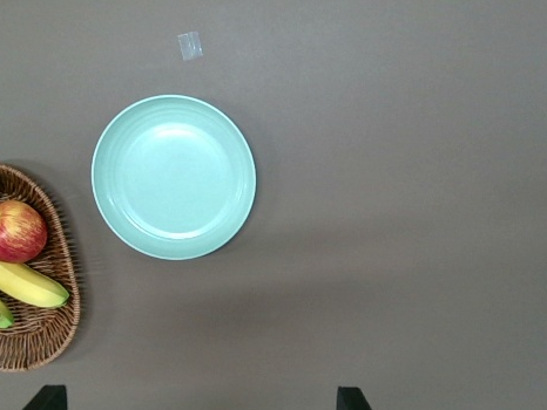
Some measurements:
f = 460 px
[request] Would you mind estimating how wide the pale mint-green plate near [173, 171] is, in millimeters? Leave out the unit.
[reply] 197
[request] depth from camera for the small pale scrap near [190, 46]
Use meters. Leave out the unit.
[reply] 0.535
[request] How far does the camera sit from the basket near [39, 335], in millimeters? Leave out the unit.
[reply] 608
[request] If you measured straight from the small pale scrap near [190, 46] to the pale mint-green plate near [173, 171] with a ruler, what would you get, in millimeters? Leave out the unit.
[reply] 149
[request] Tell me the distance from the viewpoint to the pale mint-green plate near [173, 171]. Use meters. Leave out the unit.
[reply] 0.560
